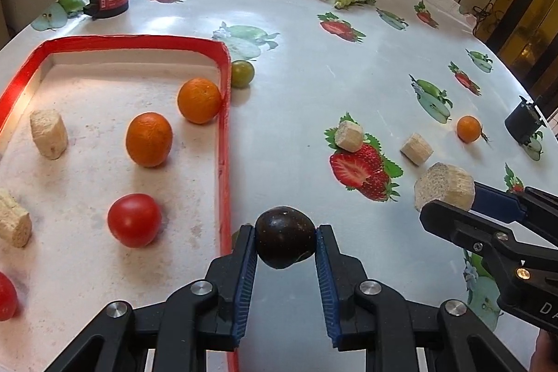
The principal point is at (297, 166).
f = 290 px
Q: Using the camera axes x right, y down, z forward, what are the x, y, z coordinates of the dark plum in cm?
A: 0.1, 3.0, 11.1
